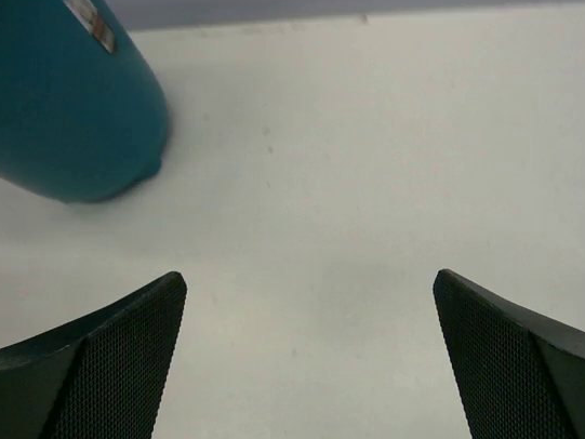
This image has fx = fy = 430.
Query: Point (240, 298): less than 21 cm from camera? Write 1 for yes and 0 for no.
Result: 0
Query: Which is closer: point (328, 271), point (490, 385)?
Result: point (490, 385)
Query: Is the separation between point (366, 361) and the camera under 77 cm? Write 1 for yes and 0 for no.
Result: 1
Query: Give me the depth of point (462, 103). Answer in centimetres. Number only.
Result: 45.2
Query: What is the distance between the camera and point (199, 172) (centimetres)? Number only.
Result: 50.7
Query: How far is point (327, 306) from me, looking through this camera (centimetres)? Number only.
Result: 40.4
